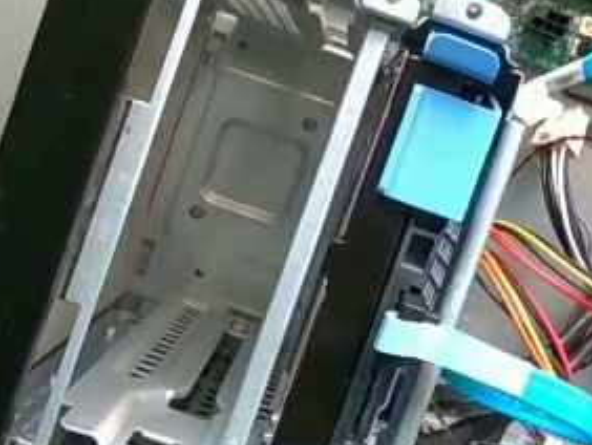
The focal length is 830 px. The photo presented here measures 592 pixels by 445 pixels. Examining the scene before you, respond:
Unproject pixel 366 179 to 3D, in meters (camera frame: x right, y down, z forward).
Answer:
(0.016, -0.010, 0.188)

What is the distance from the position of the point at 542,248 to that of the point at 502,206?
6.5cm

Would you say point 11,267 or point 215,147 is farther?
point 215,147

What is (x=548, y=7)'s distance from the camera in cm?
30.7

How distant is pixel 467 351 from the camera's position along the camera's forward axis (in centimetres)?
18.0

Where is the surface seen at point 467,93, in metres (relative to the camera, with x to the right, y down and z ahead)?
(0.040, -0.031, 0.192)

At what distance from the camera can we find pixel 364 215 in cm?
18.9

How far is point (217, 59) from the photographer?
13.22 inches

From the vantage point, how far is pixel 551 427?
192 millimetres

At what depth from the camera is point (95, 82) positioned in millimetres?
168

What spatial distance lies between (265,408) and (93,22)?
10.4 centimetres

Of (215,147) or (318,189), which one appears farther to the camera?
(215,147)

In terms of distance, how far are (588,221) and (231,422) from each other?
0.197 meters

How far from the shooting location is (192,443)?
0.214 meters

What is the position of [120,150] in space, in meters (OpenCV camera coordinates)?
(-0.036, -0.015, 0.177)

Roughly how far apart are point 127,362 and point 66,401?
41mm

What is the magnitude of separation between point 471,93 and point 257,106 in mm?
157

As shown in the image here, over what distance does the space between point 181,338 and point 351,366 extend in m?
0.106

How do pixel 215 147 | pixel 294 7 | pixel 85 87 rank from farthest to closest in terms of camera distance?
pixel 215 147
pixel 294 7
pixel 85 87

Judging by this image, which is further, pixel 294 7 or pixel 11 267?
pixel 294 7

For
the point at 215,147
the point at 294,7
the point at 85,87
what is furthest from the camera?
the point at 215,147

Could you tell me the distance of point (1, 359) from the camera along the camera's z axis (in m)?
0.177

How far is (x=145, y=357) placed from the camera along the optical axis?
10.13 inches
